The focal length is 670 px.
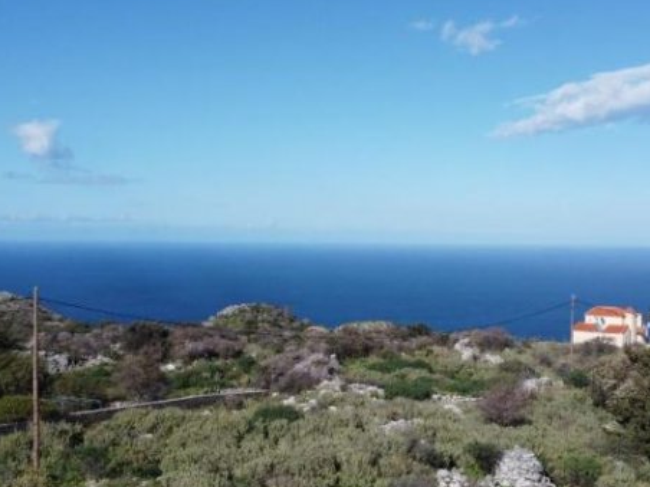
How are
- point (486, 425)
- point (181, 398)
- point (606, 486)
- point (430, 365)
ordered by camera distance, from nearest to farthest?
point (606, 486) → point (486, 425) → point (181, 398) → point (430, 365)

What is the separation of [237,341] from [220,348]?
2.50m

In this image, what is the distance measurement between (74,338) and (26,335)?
2.88 m

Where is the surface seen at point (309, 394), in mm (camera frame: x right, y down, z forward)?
(-524, 5619, 25196)

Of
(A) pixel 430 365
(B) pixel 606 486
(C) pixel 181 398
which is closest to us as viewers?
(B) pixel 606 486

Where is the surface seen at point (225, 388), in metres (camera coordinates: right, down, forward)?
(-4.06, 5.97, 28.03)

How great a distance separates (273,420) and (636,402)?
9.92m

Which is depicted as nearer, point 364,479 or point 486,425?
point 364,479

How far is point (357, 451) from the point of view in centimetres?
1561

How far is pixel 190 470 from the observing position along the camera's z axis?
14931 millimetres

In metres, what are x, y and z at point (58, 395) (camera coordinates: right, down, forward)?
(-9.47, 5.44, 24.70)

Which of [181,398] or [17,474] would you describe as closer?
[17,474]

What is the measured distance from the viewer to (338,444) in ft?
53.9

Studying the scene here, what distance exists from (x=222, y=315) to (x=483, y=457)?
37.2 metres

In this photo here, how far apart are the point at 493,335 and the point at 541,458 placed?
953 inches

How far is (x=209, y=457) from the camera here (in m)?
16.2

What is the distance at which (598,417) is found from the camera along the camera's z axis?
21.6m

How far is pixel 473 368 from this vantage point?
31.6 meters

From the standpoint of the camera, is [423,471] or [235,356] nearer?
[423,471]

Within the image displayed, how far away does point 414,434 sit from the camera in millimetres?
17193

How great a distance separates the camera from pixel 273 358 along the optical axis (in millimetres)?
31110

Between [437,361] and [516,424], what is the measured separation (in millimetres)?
13046

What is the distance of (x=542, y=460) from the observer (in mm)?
16020
